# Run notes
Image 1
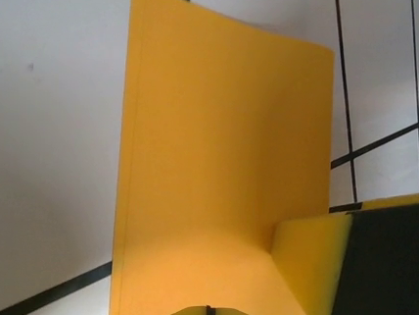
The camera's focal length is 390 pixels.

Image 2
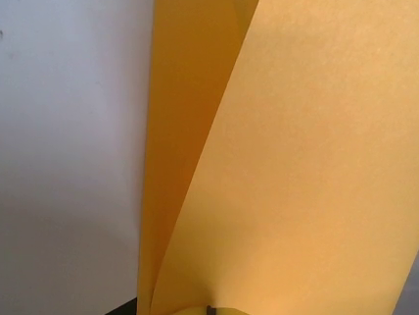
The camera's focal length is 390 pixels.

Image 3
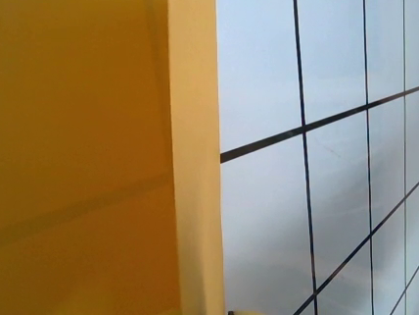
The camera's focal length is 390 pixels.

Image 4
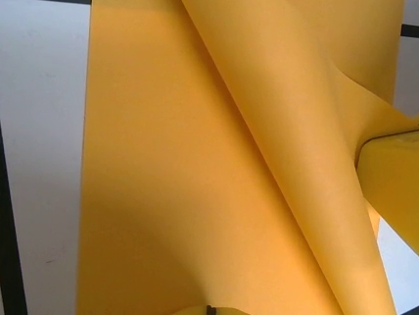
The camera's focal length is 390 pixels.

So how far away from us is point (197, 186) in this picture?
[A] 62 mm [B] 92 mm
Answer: [B]
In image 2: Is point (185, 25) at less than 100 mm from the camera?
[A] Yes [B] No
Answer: [A]
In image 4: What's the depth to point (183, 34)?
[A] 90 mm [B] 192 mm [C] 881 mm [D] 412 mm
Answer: [A]
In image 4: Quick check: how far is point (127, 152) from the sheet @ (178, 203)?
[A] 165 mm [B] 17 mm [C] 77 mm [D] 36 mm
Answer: [B]
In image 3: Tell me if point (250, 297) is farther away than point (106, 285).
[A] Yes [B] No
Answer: [A]
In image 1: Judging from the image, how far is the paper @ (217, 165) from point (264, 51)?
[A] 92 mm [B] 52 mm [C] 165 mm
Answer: [B]
